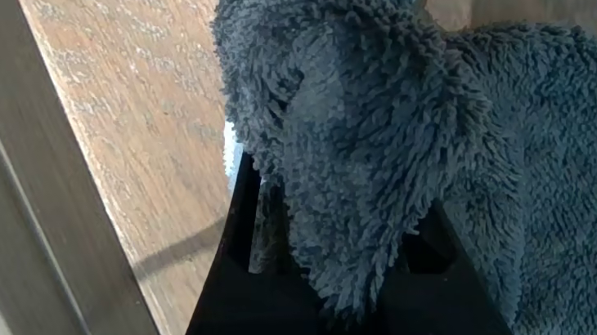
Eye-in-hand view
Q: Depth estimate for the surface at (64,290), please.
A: about 7.6 inches
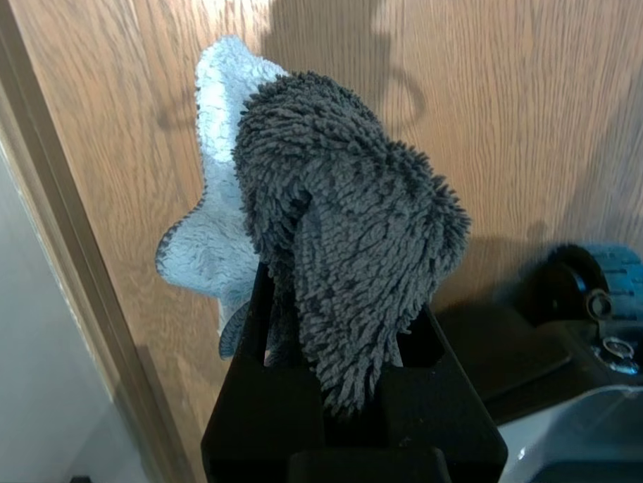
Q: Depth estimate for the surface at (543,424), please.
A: about 15.0 inches
